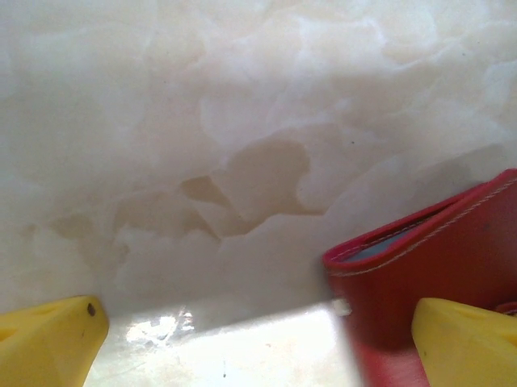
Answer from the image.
Which way should you move, and how far in each direction, so you point directly at the small red leather-like folding wallet @ (x=451, y=251)?
Right by 6.0 centimeters; up by 1.4 centimeters

How much does the wrist need to advance for the fingertips to be even with the small red leather-like folding wallet @ (x=451, y=251)?
1.1 centimeters

